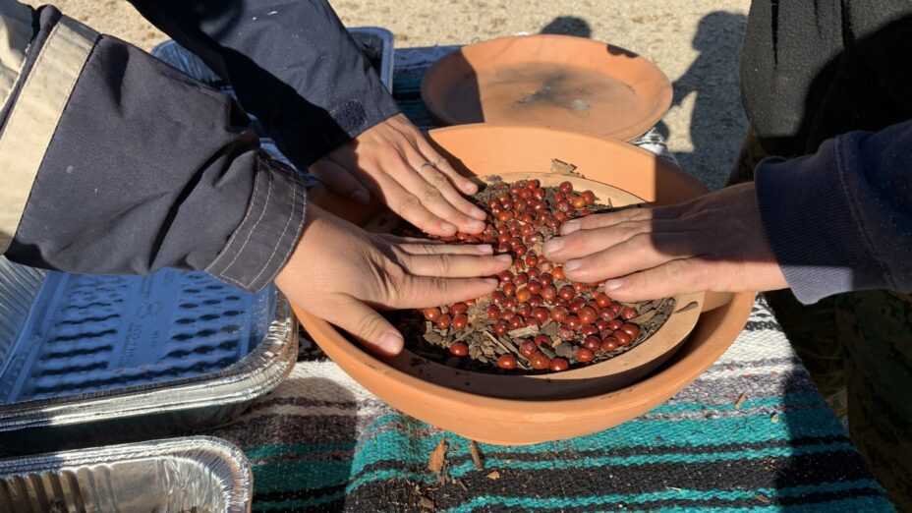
So how long's the rim of clay pot seen at (x=556, y=56) in inches? Return JSON. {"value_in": 11.5}
How far into the scene is the disposable foil pan seen at (x=361, y=34), counting from the camera in inches? Return JSON. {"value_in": 40.6}
Can you estimate how far the disposable foil pan seen at (x=361, y=34) is from the rim of clay pot seen at (x=556, y=56) in inches? Return JSON. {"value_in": 9.5}
